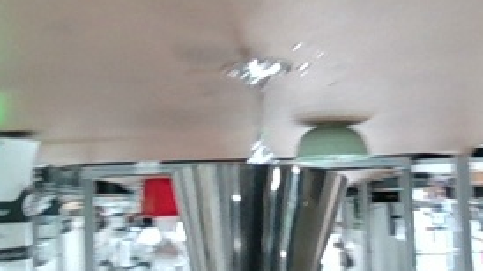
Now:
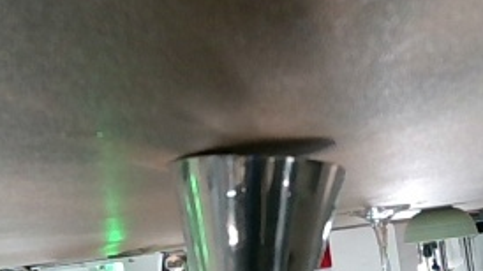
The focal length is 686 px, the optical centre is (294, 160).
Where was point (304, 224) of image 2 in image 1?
moved
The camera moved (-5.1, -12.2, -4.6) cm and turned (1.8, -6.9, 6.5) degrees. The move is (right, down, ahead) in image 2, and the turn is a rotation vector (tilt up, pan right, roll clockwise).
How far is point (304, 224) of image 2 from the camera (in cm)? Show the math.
In image 1: it moved, so can't triangulate
Depth ~ 14.5 cm
